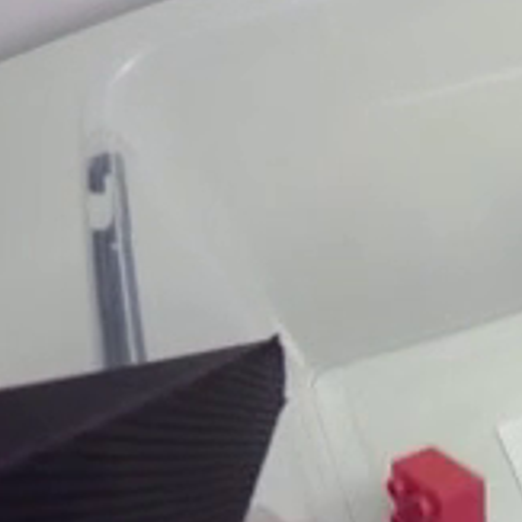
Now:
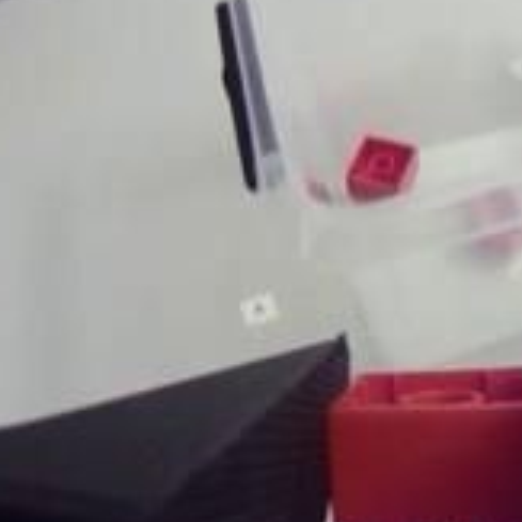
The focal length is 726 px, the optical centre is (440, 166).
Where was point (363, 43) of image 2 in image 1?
[335, 236]
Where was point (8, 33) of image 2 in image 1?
out of view
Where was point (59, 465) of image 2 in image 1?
on the gripper
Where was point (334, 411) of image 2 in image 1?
on the gripper
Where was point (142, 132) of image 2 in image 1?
[60, 308]
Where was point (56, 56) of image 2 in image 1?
out of view
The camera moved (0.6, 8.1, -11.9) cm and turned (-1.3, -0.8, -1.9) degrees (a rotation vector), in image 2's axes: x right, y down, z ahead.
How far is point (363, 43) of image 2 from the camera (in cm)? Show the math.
In image 1: (335, 236)
Lens distortion: small
Corrected for the turn = (335, 236) rotated by (1.3, 0.8, 1.9) degrees = (344, 216)
Shift in y = 216 - 43 = 173 px
Pixels from centre = 216 - 166 = 50 px
Depth = (focal length * move down - pixels from centre * move ahead) / shift = (726 * 8.1 - 50 * (-11.9)) / 173 = (5880.6 - (-595)) / 173 = 6475.6 / 173 = 37.4 cm
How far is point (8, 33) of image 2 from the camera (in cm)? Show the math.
In image 1: out of view, so can't triangulate
Depth ≈ 52.4 cm
